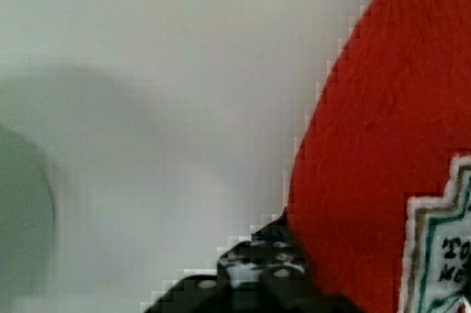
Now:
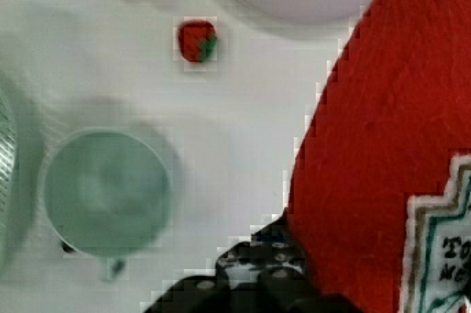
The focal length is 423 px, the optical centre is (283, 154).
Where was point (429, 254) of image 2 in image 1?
moved
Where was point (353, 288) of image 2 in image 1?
moved
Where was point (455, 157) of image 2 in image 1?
moved
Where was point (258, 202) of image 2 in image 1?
hidden
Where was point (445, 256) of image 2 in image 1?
moved
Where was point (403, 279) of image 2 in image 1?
moved
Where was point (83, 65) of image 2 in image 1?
out of view
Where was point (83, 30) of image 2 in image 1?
out of view
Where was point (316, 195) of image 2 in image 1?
moved
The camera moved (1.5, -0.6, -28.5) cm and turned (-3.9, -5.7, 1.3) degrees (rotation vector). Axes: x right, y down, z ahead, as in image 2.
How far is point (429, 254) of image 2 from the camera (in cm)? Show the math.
Same point in image 1: it moved, so can't triangulate
Depth by eye ≈ 13.0 cm
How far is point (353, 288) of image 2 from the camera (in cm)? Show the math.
Same point in image 1: it moved, so can't triangulate
Depth by eye ≈ 13.4 cm
